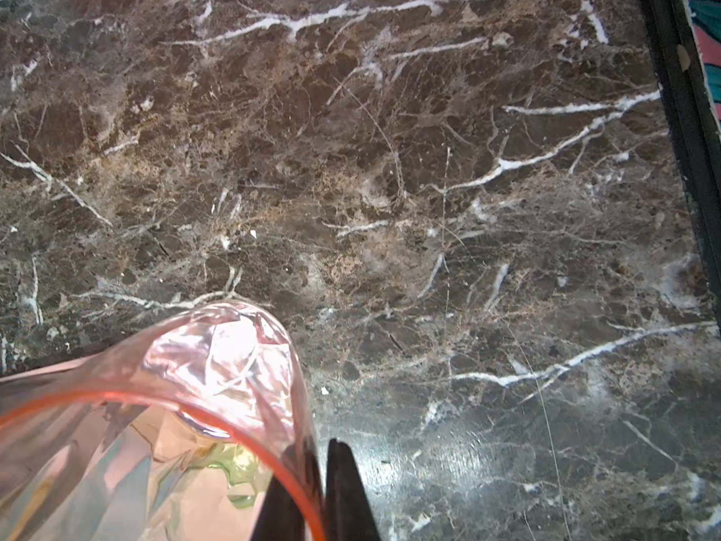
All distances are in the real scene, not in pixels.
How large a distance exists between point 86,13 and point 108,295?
0.294 metres

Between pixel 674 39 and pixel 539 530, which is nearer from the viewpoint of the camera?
pixel 539 530

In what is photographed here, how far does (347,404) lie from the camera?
31.8 cm

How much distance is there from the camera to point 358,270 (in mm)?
320

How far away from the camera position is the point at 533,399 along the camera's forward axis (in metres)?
0.313

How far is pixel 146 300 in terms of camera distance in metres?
0.327

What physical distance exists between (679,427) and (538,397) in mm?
102

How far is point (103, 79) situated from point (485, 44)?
1.272 ft

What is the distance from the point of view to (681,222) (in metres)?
0.311

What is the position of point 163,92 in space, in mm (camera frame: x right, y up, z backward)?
(-208, 175, -329)

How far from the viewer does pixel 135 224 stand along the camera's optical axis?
329 mm

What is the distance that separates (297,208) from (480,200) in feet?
0.542

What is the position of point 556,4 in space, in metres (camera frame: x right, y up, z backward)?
(0.163, 0.212, -0.317)

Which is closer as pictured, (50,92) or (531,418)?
(531,418)

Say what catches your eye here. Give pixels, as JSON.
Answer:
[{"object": "pink glass", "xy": [125, 427]}]

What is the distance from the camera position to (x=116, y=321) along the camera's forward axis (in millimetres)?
328

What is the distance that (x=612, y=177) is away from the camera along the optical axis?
314mm
